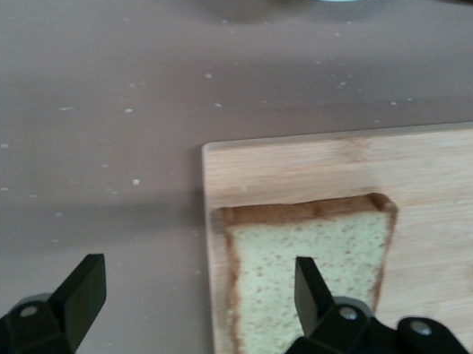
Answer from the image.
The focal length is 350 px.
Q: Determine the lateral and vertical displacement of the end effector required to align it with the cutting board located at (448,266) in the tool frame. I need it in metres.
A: right 0.186 m / down 0.051 m
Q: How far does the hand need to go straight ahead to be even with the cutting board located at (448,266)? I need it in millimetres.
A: 99 mm
